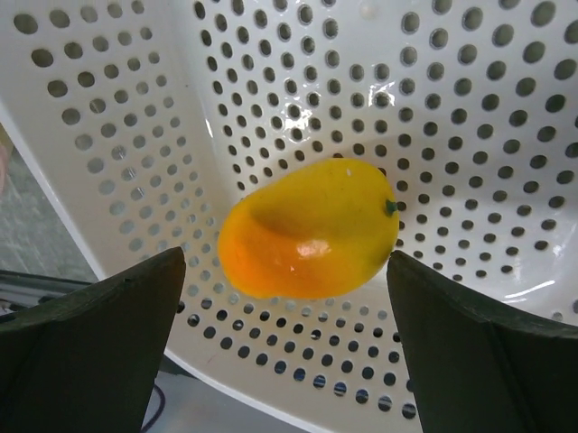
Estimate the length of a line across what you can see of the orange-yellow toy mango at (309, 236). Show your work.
Physical size ≈ 5.7 cm
Endpoints: (285, 176), (334, 296)
Size in pixels = √((334 - 285)² + (296 - 176)²) = 130 px
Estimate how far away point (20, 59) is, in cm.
12.9
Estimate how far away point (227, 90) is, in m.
0.186
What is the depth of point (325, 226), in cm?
14.1
